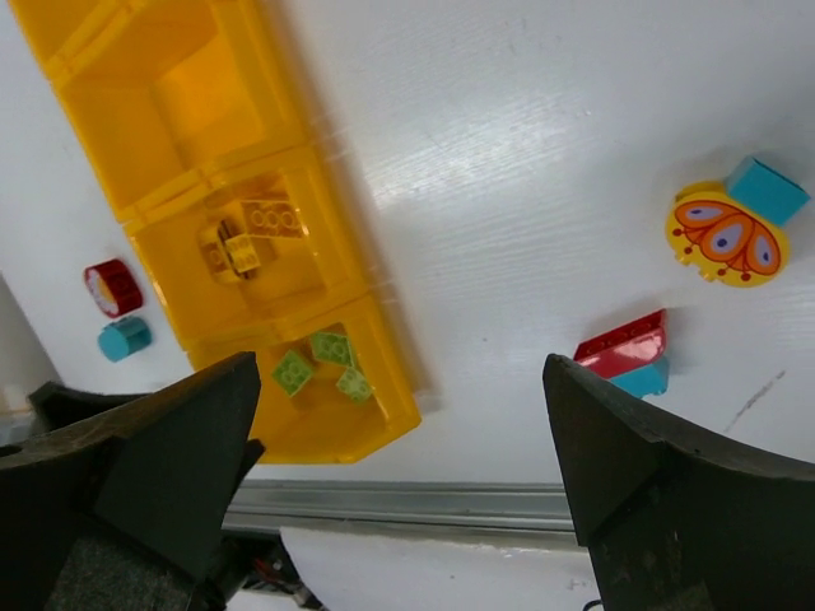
Prompt: what's the camera-frame offset from the green brick near (296, 369) to the small teal brick near (762, 190) (left/right, up/down, forward/back)?
(A) 0.288 m to the right, 0.120 m down, 0.221 m back (B) 0.288 m to the left, 0.120 m down, 0.221 m back (C) 0.288 m to the right, 0.120 m up, 0.221 m back (D) 0.288 m to the left, 0.120 m up, 0.221 m back
Response: (C) 0.288 m to the right, 0.120 m up, 0.221 m back

Prompt: Is the green brick near (296, 369) thinner than 0.015 m in width?
(A) Yes (B) No
Response: (B) No

